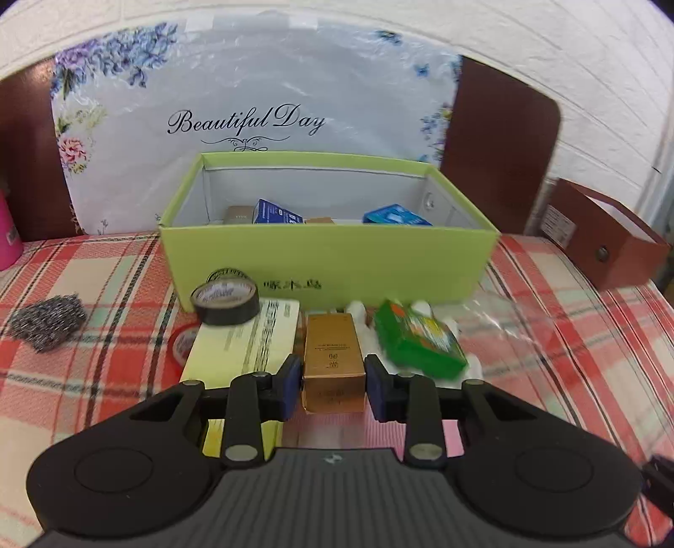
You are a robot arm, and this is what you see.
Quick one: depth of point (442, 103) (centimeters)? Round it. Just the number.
31

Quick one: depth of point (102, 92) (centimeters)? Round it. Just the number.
22

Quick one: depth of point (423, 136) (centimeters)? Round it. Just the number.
34

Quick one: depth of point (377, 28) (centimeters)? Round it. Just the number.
25

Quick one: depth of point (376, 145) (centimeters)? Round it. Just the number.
34

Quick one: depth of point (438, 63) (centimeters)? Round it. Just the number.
28

